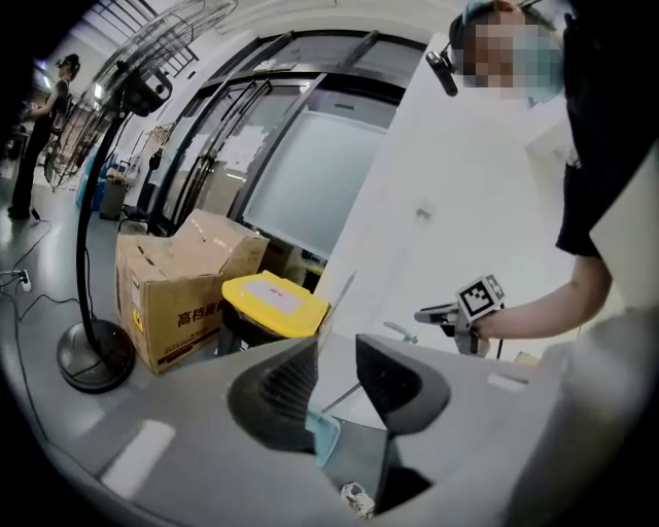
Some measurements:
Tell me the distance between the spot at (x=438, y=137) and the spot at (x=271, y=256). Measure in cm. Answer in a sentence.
The direct distance between the spot at (x=438, y=137) and the spot at (x=271, y=256) works out to 167.3 centimeters.
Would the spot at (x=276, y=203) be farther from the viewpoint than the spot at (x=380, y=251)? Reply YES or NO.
YES.
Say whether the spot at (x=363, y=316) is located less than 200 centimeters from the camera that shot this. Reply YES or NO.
YES.
